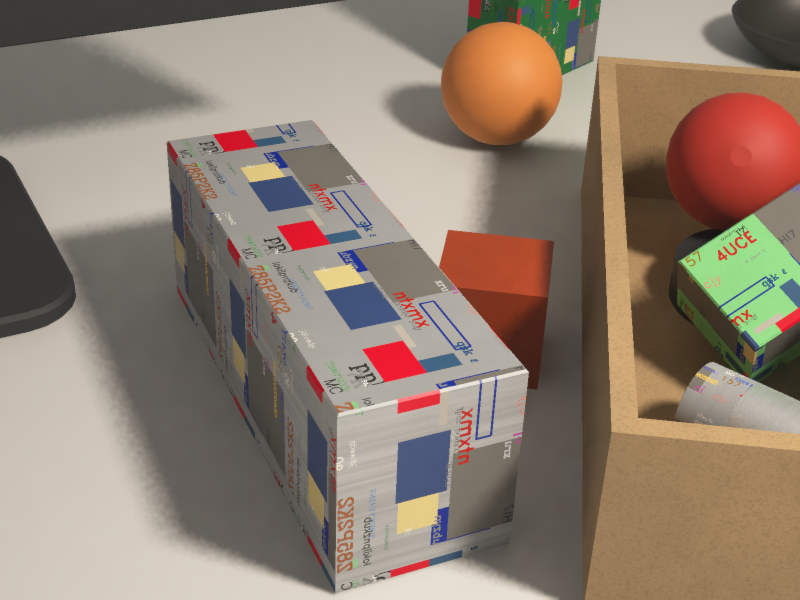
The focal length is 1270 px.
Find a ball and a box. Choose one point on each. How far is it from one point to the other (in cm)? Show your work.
Ball: at (501, 83), depth ≈ 66.9 cm
Box: at (346, 354), depth ≈ 40.8 cm
Offset in the image plane ≈ 14.9 cm
Depth offset = 66.9 − 40.8 = 26.1 cm
Distance = √(offset in the image plane² + depth offset²) = √(14.9² + 26.1²) = 30.1 cm
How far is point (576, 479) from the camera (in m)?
0.476
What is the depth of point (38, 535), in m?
0.441
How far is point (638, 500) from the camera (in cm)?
39.3
